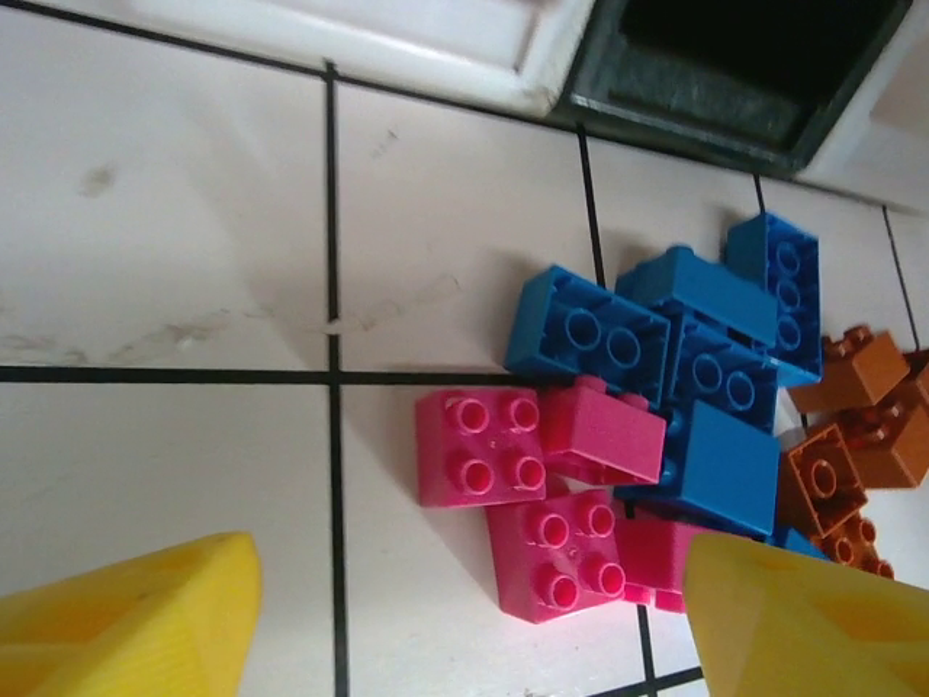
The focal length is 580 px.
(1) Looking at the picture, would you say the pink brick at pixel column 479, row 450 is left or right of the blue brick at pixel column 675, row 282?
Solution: Left.
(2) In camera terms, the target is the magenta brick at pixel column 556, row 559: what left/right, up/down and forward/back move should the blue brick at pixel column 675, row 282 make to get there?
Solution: Left: 4.3 centimetres; down: 8.0 centimetres; back: 2.7 centimetres.
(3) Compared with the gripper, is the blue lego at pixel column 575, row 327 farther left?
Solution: No.
